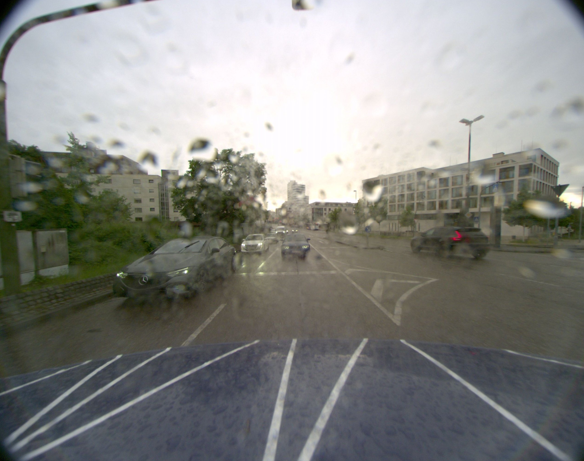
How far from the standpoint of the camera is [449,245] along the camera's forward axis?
1022cm

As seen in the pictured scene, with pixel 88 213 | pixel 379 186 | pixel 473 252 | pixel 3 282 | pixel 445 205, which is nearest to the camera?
pixel 3 282

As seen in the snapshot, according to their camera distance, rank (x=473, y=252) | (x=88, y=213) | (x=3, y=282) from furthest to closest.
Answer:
1. (x=88, y=213)
2. (x=473, y=252)
3. (x=3, y=282)

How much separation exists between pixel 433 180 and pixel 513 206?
41.1 m

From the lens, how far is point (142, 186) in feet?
200

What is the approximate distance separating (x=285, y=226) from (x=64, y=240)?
41.5 meters

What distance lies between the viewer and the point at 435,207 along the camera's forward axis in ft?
208

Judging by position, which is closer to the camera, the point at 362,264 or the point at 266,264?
the point at 362,264

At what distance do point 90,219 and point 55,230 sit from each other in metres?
5.99

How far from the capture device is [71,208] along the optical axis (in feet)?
25.9

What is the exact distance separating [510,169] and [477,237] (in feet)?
200

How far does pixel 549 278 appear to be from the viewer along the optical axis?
6.52 meters

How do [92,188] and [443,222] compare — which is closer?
[92,188]

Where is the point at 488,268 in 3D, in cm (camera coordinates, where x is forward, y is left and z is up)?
(830, -791, -155)

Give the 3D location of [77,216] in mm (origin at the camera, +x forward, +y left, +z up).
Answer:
(7990, 8001, 525)

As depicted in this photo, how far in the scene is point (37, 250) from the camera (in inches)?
232

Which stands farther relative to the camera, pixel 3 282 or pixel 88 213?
pixel 88 213

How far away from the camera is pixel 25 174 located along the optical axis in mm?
4471

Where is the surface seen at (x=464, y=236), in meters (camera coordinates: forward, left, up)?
(9.40, -7.82, -0.27)

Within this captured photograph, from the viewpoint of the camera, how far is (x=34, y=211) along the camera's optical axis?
21.5 feet

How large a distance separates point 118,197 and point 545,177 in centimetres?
10539

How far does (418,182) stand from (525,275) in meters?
70.6

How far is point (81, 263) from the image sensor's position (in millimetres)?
7226
